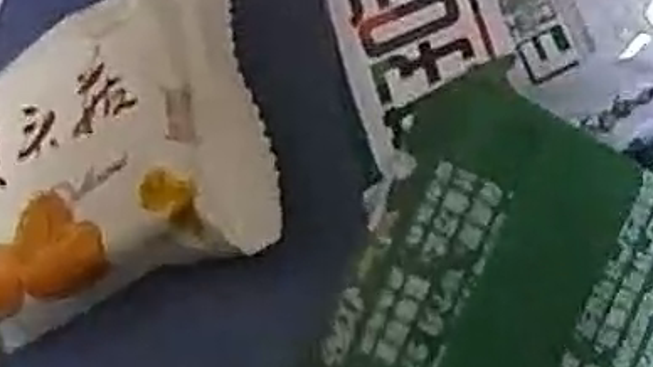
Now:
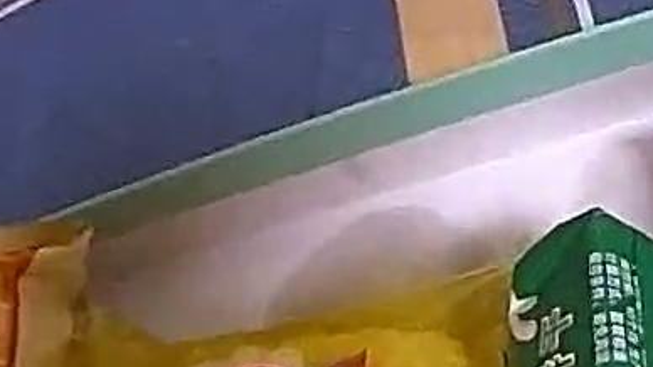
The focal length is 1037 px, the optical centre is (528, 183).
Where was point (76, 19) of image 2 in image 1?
out of view
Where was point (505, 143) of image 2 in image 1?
out of view
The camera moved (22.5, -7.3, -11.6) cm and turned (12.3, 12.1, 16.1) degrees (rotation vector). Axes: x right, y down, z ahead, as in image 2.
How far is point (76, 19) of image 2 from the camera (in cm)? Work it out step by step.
Match in image 1: out of view, so can't triangulate
Depth ≈ 30.5 cm
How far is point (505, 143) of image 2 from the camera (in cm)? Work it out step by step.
Match in image 1: out of view, so can't triangulate
Depth ≈ 22.7 cm
